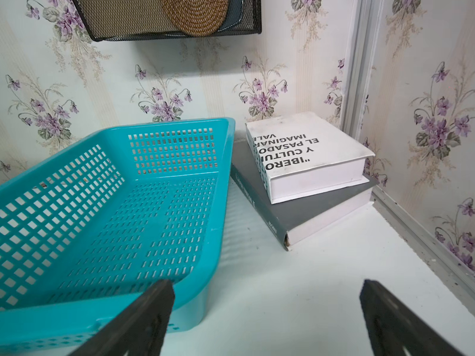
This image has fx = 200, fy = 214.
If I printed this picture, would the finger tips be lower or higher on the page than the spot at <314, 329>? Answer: higher
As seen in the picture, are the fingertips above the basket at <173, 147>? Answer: no
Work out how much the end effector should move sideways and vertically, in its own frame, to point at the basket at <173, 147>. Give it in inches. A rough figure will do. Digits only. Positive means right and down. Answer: [-7, 2]
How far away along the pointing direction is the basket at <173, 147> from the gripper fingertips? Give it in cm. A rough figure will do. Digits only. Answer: 33
